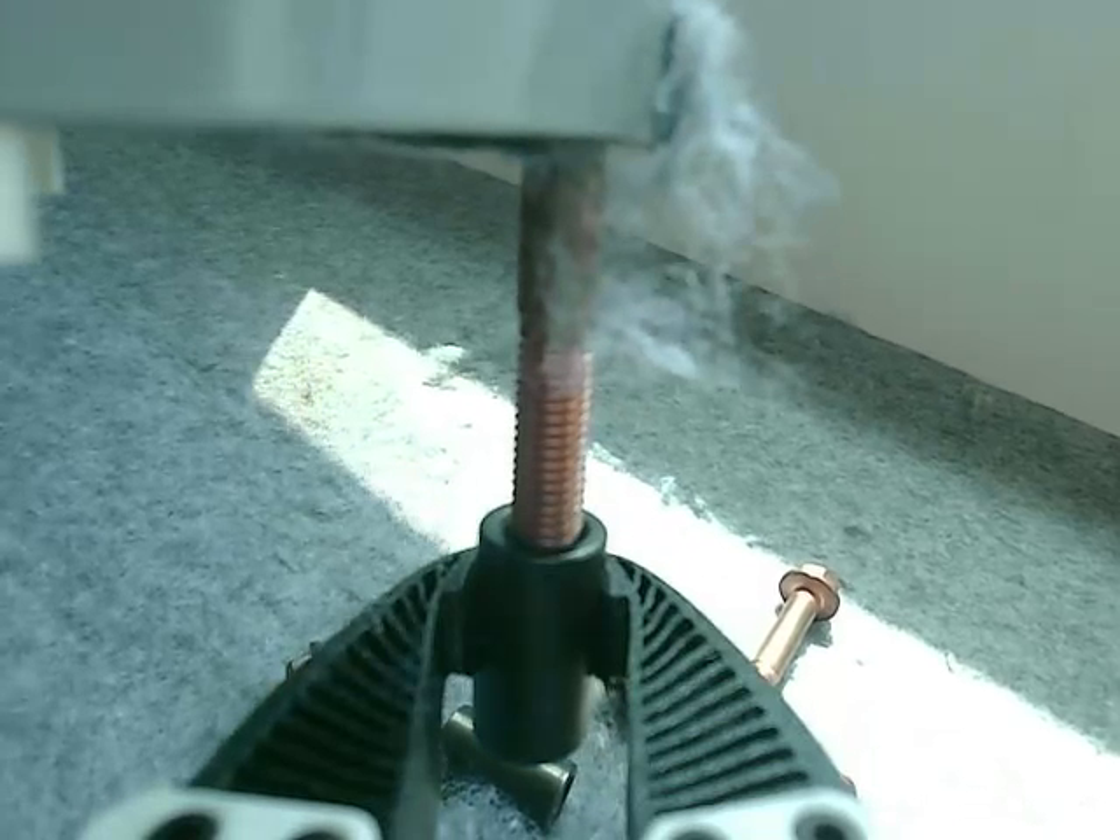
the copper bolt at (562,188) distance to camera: 9 cm.
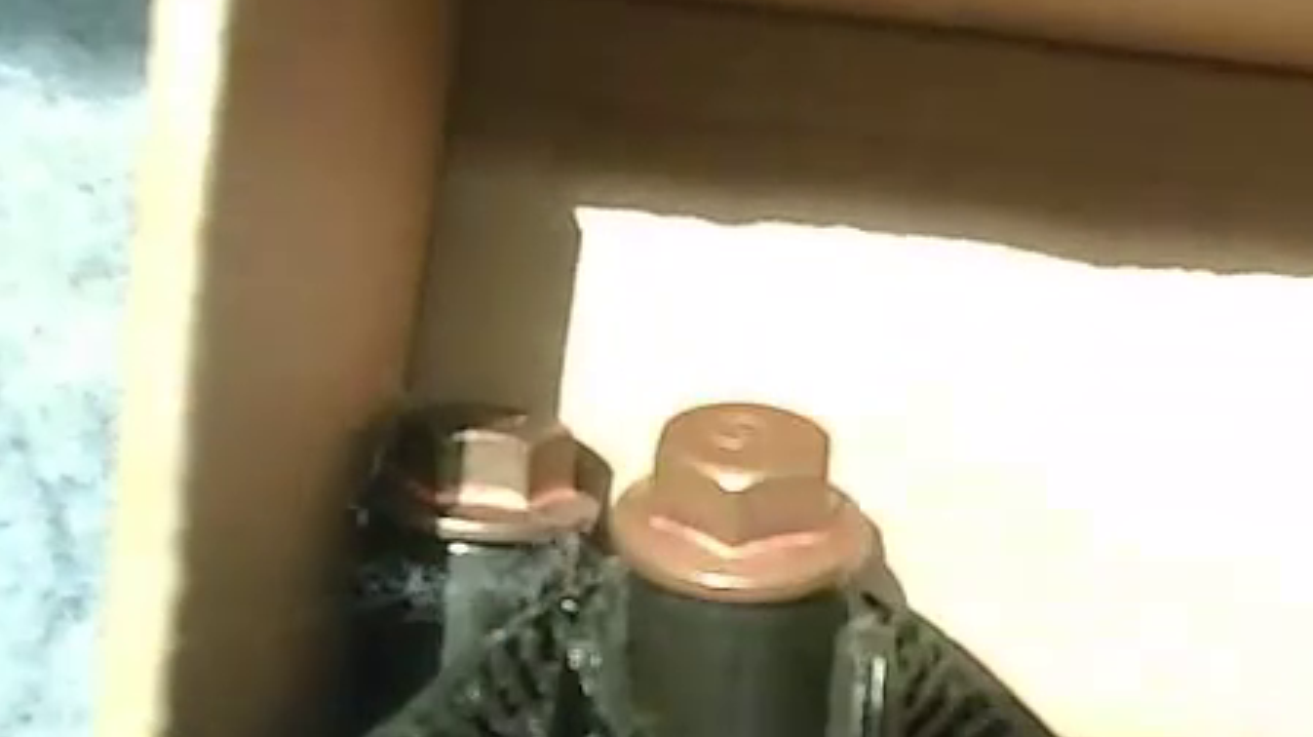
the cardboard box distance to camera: 13 cm.
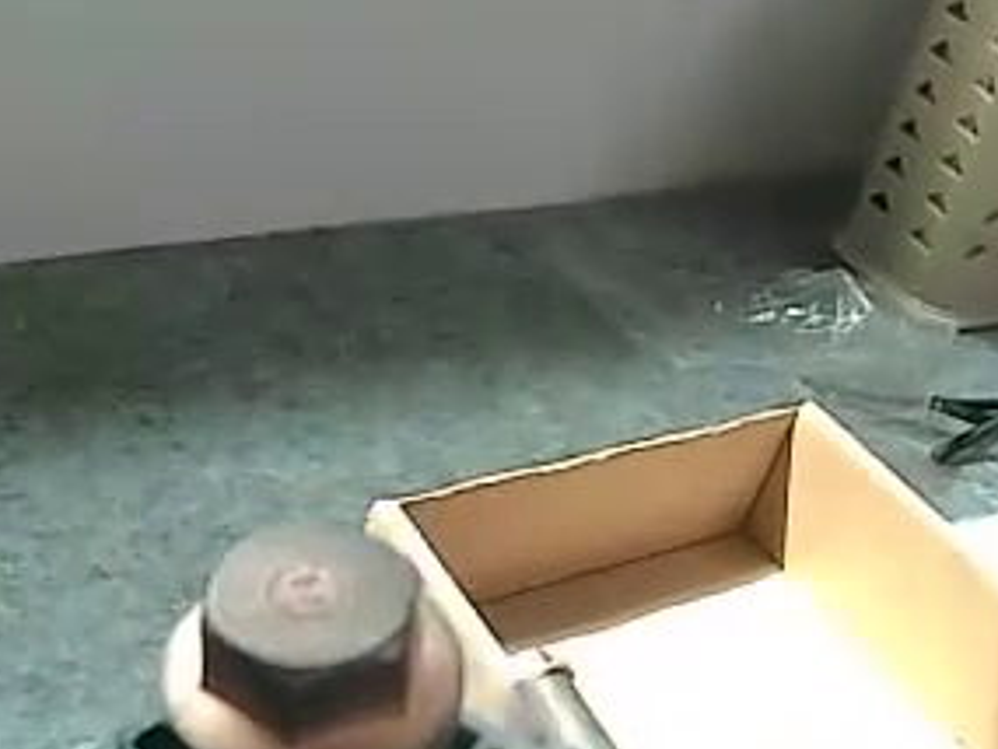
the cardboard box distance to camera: 43 cm.
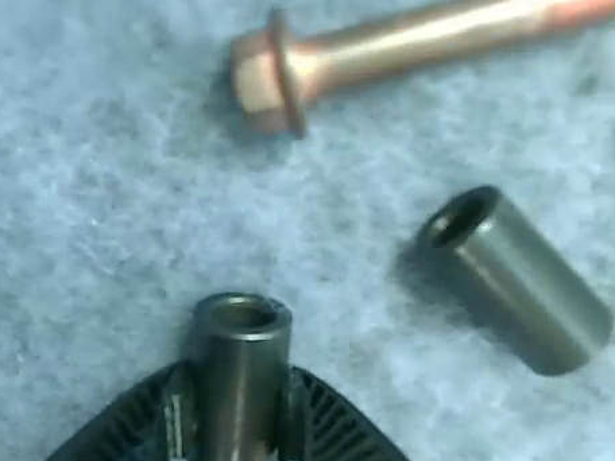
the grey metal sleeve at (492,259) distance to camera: 10 cm.
